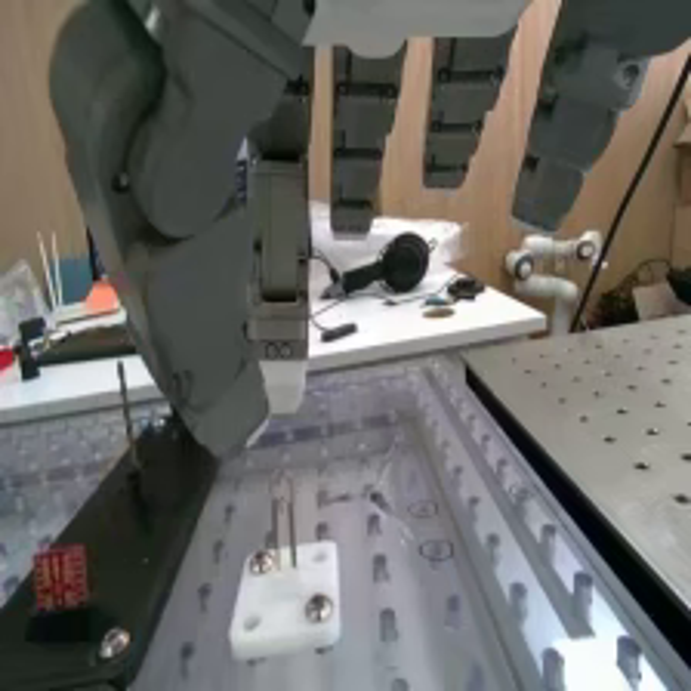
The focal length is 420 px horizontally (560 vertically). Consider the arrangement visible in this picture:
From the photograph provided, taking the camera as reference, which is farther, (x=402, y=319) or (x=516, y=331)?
(x=402, y=319)

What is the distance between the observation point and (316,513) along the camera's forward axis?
0.702ft

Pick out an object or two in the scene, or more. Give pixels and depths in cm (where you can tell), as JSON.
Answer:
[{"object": "headphones", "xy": [405, 263], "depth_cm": 94.9}, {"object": "clip", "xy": [291, 532]}, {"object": "white block", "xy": [285, 618], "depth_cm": 15.2}, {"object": "white table", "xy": [424, 328], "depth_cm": 71.2}, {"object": "thin rod", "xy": [128, 408]}]

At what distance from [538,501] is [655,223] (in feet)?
10.735

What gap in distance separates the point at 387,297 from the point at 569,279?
2278 millimetres

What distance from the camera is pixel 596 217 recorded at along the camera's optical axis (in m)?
2.716

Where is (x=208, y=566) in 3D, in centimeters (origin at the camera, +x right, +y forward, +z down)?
(-6.4, 19.0, 7.6)

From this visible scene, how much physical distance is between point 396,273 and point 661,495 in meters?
0.779

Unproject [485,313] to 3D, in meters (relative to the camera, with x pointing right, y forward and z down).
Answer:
(0.237, 0.739, -0.041)

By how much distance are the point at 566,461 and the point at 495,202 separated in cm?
246.4

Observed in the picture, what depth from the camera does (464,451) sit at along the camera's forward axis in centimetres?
24.5

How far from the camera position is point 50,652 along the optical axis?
0.152m

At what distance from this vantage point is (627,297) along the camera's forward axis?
8.990 ft

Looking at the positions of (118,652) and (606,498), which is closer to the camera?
(118,652)

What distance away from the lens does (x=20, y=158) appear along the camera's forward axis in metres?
2.549

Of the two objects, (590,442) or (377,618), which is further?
(590,442)

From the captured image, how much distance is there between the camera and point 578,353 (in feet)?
1.158

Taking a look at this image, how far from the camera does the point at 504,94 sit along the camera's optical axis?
7.836 ft
